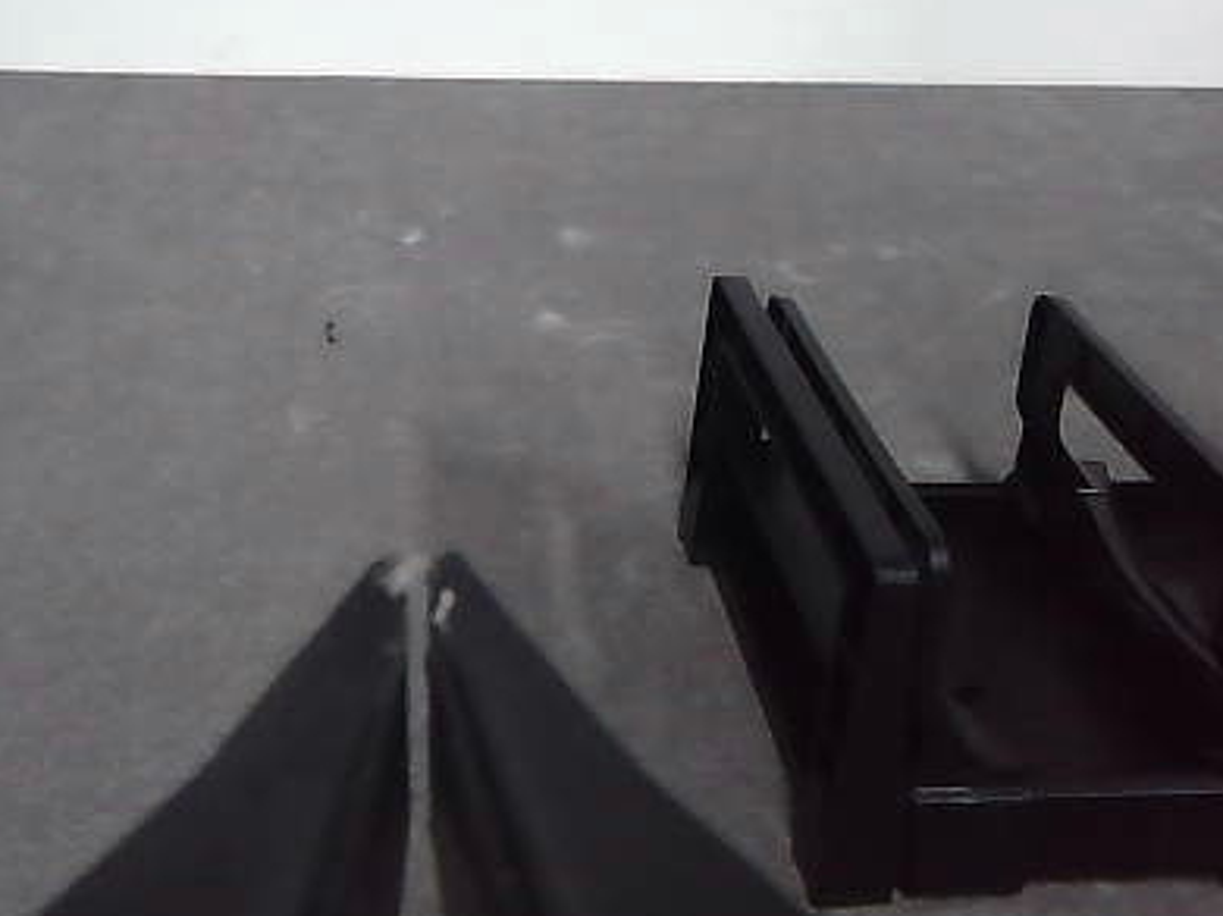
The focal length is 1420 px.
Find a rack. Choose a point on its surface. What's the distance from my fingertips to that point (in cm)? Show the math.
Where the fingertips would meet: pixel (430, 604), depth: about 12.3 cm
Rack: pixel (1023, 607), depth: about 35.0 cm
Ahead = object depth - fingertip depth = 35.0 - 12.3 = 22.7 cm
Right of the fingertips: about 14.7 cm
Down from the fingertips: about 5.5 cm
Distance = sqrt(ahead^2 + right^2 + down^2) = sqrt(22.7^2 + 14.7^2 + 5.5^2) = 27.6 cm
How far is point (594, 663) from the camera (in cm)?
33.9
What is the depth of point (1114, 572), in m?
0.333
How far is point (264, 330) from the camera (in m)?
0.485
